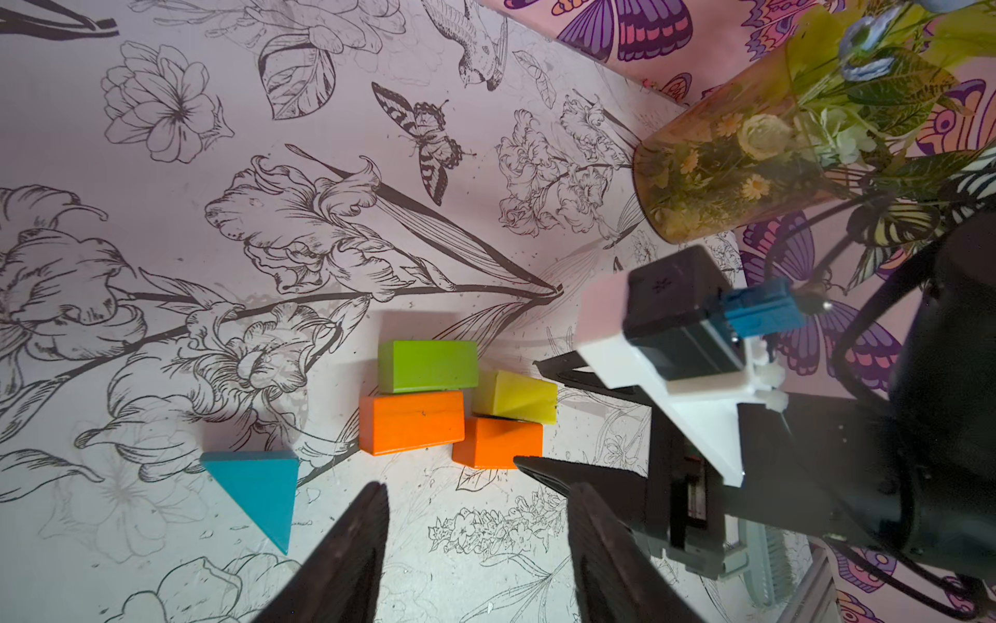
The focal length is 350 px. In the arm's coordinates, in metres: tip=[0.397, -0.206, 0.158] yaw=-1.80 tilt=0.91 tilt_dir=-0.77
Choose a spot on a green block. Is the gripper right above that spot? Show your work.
Green block: at (433, 364)
Going straight down, the gripper lands at: (347, 452)
Error right in the picture ≈ 0.040 m
Error up in the picture ≈ 0.049 m
Picture right, in the arm's axes = (cos(yaw), sin(yaw)) = (cos(-1.80), sin(-1.80)) = (-0.227, -0.974)
Picture up, in the arm's axes = (-sin(yaw), cos(yaw)) = (0.974, -0.227)
Move = error right · picture right + error up · picture up = 0.040 · (-0.227, -0.974) + 0.049 · (0.974, -0.227) = (0.039, -0.050) m
Target = tip + move = (0.397, -0.206) + (0.039, -0.050) = (0.436, -0.256) m
Distance to move = √(0.039² + (-0.050)²) = 0.063 m
Lined up (within 0.02 m)? 0.063 ≥ 0.02, so no
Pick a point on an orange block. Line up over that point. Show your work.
Orange block: at (406, 420)
Going straight down, the gripper lands at: (347, 452)
Error right in the picture ≈ 0.025 m
Error up in the picture ≈ 0.018 m
Picture right, in the arm's axes = (cos(yaw), sin(yaw)) = (cos(-1.80), sin(-1.80)) = (-0.227, -0.974)
Picture up, in the arm's axes = (-sin(yaw), cos(yaw)) = (0.974, -0.227)
Move = error right · picture right + error up · picture up = 0.025 · (-0.227, -0.974) + 0.018 · (0.974, -0.227) = (0.012, -0.028) m
Target = tip + move = (0.397, -0.206) + (0.012, -0.028) = (0.409, -0.234) m
Distance to move = √(0.012² + (-0.028)²) = 0.030 m
Lined up already (within 0.02 m)? 0.030 ≥ 0.02, so no
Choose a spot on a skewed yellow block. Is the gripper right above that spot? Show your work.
Skewed yellow block: at (513, 396)
Going straight down, the gripper lands at: (347, 452)
Error right in the picture ≈ 0.105 m
Error up in the picture ≈ 0.032 m
Picture right, in the arm's axes = (cos(yaw), sin(yaw)) = (cos(-1.80), sin(-1.80)) = (-0.227, -0.974)
Picture up, in the arm's axes = (-sin(yaw), cos(yaw)) = (0.974, -0.227)
Move = error right · picture right + error up · picture up = 0.105 · (-0.227, -0.974) + 0.032 · (0.974, -0.227) = (0.007, -0.110) m
Target = tip + move = (0.397, -0.206) + (0.007, -0.110) = (0.404, -0.316) m
Distance to move = √(0.007² + (-0.110)²) = 0.110 m
Lined up (within 0.02 m)? 0.110 ≥ 0.02, so no
